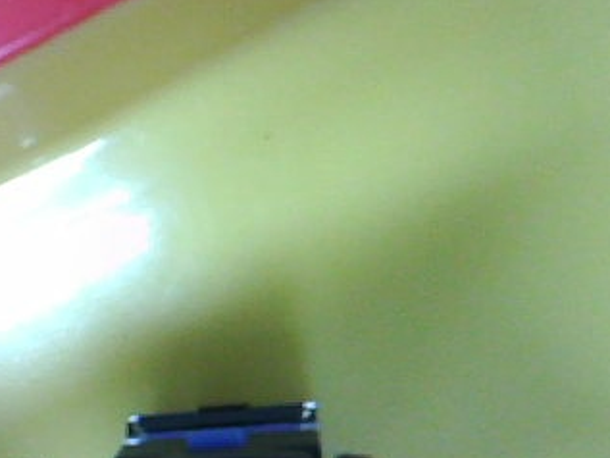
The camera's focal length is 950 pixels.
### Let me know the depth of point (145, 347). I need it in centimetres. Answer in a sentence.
Point (145, 347) is at a depth of 16.3 cm.

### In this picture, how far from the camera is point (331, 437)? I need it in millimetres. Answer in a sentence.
In this image, the depth of point (331, 437) is roughly 168 mm.

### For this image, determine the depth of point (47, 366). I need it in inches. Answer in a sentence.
In camera coordinates, point (47, 366) has a depth of 6.4 in.

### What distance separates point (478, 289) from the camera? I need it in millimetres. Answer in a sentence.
Looking through the camera, point (478, 289) is about 169 mm away.

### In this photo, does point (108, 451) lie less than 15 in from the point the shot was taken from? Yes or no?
Yes

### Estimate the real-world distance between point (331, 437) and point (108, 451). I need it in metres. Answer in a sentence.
The distance from point (331, 437) to point (108, 451) is 0.040 m.

